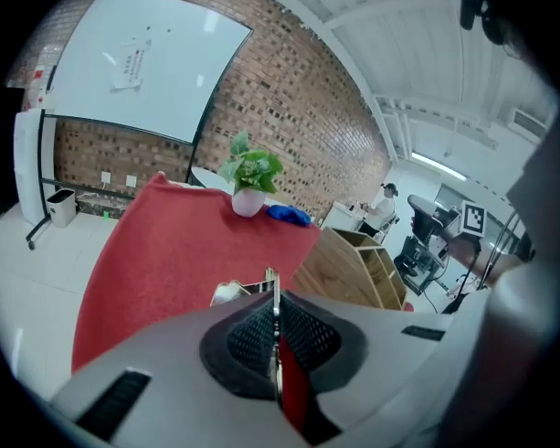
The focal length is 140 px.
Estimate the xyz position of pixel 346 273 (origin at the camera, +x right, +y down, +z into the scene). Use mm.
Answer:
(88, 66, 167)

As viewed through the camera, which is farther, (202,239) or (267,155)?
(267,155)

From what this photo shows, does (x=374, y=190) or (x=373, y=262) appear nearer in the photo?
(x=373, y=262)

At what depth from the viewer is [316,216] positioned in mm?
2544

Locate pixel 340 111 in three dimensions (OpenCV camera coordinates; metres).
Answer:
(0.843, -1.569, 1.493)

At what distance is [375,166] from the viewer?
2784 mm

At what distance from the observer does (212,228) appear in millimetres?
276

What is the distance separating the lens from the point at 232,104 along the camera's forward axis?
0.95m

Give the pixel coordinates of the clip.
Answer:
[236, 291]

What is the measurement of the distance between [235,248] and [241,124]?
4.300 ft

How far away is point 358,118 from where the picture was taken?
170.8cm

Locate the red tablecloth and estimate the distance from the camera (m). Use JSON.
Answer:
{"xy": [171, 250], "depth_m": 0.180}

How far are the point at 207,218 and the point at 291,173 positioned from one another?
1594mm

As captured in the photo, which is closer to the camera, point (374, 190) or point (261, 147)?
point (261, 147)

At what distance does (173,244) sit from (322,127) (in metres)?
1.99

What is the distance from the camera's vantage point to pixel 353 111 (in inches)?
62.29

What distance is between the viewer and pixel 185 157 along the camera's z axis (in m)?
1.01

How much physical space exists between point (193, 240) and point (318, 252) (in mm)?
215

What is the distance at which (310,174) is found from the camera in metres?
1.88
